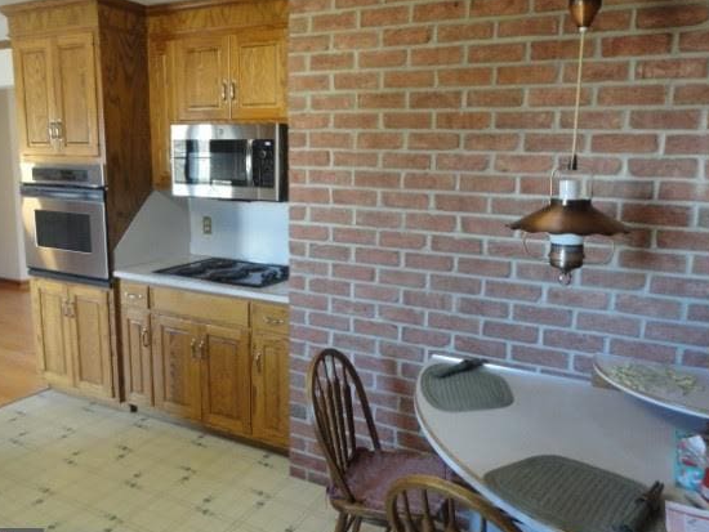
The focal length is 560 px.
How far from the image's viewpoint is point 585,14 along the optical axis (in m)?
1.45

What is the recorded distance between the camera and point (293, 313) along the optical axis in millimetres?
2426

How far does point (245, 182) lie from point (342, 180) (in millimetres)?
667

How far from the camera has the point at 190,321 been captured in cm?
283

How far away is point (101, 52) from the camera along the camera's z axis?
278 cm

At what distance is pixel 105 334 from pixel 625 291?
2.60 metres

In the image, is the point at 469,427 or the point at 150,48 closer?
the point at 469,427

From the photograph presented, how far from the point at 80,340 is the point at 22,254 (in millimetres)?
3125

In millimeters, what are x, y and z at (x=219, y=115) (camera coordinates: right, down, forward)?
(-684, -767, 2833)

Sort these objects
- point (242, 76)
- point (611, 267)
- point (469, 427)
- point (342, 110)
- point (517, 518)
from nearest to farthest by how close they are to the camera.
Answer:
point (517, 518) < point (469, 427) < point (611, 267) < point (342, 110) < point (242, 76)

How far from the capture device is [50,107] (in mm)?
3001

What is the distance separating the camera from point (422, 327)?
2.15 meters

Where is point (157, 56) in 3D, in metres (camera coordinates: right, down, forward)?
(-1.05, -1.13, 2.98)

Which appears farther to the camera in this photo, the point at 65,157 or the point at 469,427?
the point at 65,157

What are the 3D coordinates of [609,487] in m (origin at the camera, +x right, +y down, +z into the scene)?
(0.56, 0.49, 1.24)

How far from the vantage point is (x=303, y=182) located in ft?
7.55

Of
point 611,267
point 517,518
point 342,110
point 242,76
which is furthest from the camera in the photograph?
point 242,76

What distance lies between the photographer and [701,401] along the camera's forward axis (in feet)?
4.88

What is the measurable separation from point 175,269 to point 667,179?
235 centimetres

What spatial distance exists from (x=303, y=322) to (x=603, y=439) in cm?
129

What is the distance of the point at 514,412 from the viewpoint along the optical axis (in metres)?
1.61

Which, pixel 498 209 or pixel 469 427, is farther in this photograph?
pixel 498 209

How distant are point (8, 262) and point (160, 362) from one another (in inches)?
153
